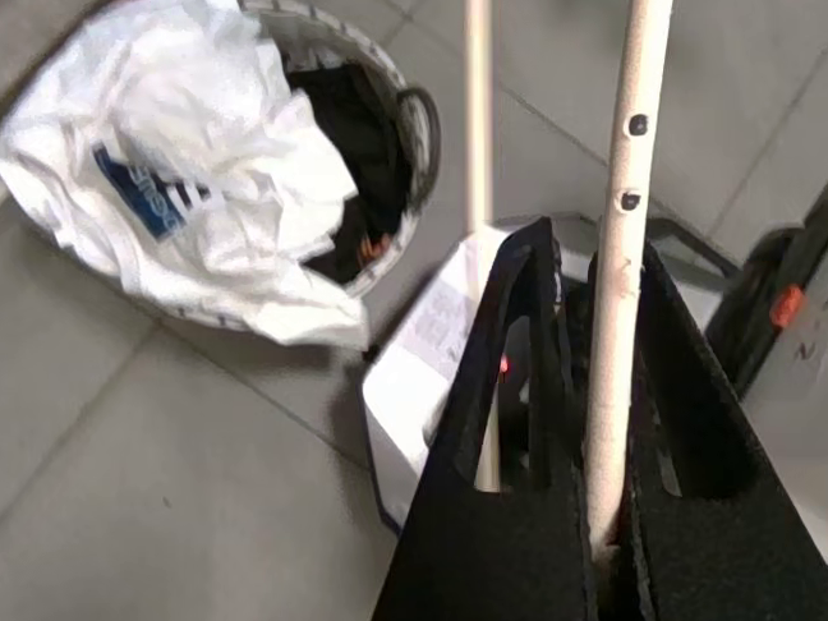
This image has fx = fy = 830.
the white garment at (166,160)_width: 27.8 cm.
the white garment at (166,160) depth estimate: 79.8 cm.
